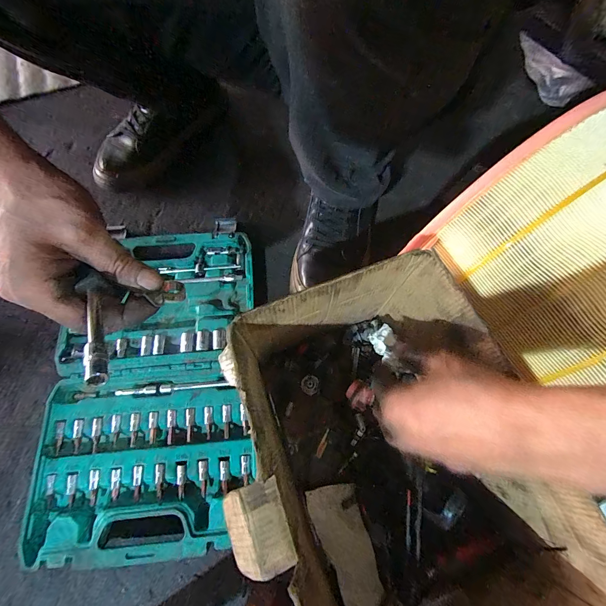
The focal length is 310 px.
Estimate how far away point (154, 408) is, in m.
0.379
